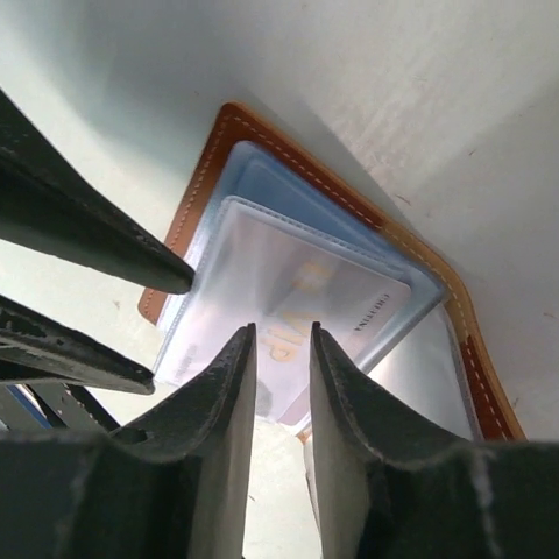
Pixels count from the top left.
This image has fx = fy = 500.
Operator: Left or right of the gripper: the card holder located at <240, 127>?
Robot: I'd say left.
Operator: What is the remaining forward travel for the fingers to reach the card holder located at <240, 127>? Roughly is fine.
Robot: 5 cm along the approach axis.
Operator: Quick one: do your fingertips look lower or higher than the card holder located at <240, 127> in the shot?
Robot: The fingertips are lower in the shot.
